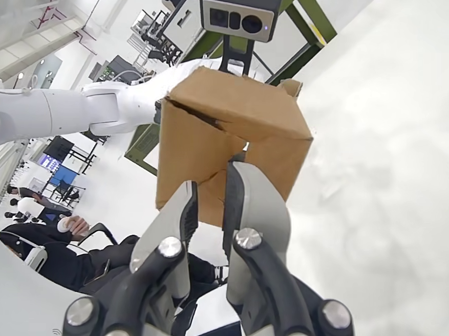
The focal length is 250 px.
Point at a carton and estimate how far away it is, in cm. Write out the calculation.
Position in the image: (230, 127)
Endpoints: (159, 139), (304, 160)
Apparent size = √((304 - 159)² + (160 - 139)²) = 147 px
Real size ≈ 8.1 cm
Distance = focal length · real size / apparent size = 250 · 8.1 / 147 = 13.8 cm
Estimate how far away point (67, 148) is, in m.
4.307
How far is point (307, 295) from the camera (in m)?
0.077
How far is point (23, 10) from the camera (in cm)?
472.6
